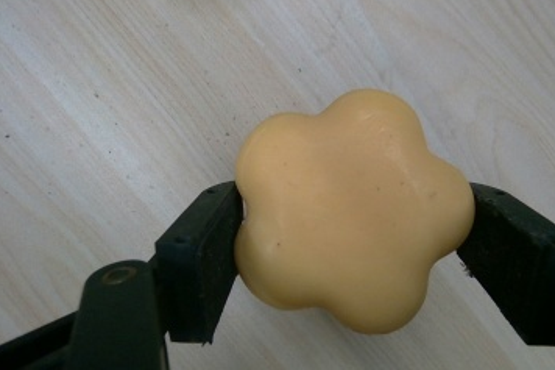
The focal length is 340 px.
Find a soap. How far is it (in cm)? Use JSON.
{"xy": [360, 205], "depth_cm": 7.4}
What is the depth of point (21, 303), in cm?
13.9
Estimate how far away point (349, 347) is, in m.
0.15
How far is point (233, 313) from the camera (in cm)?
14.9
